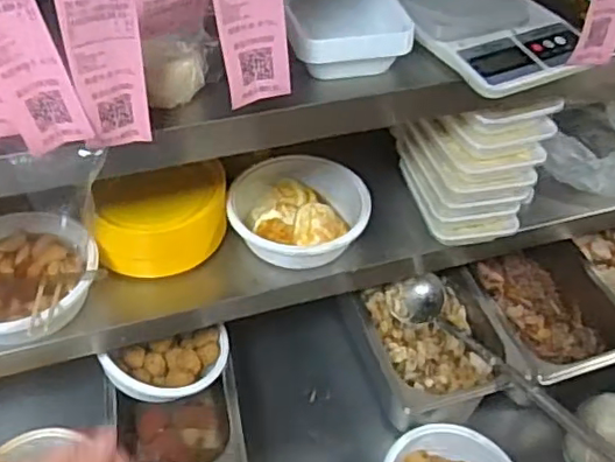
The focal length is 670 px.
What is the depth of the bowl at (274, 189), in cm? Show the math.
Endpoints: (226, 211), (372, 211)
True span ≈ 18.0 cm
Span in pixels = 372 − 226 = 146 px
Distance = focal length × true span / span in pixels = 670 × 18.0 / 146 = 82.6 cm
